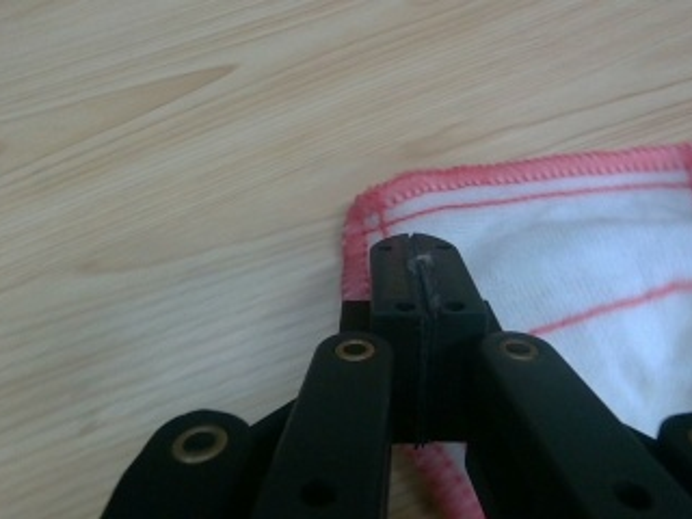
Under 0.18 meters from the camera, pixel x=688, y=316?
Answer:
yes
Tell me the distance from the viewpoint to pixel x=27, y=158. (in m) Tell me briefly.
Answer:
Roughly 0.140 meters.
How far from the camera would you say pixel x=481, y=323 is? (in m) Tell me briefly.
Answer:
Roughly 0.077 meters.
Guess how far pixel x=83, y=420 is from the lens. (in m) Answer in a sentence.
Answer:
Its depth is about 0.107 meters.
Along the viewing direction, how far away is pixel x=323, y=221? (in m) Tell me briefly.
Answer:
Approximately 0.124 meters.
Is pixel x=394, y=91 in excess of 0.078 meters from the lens?
Answer:
yes
From the camera, how far is pixel x=401, y=107? (in m) Tell me briefly.
Answer:
0.138 meters from the camera.
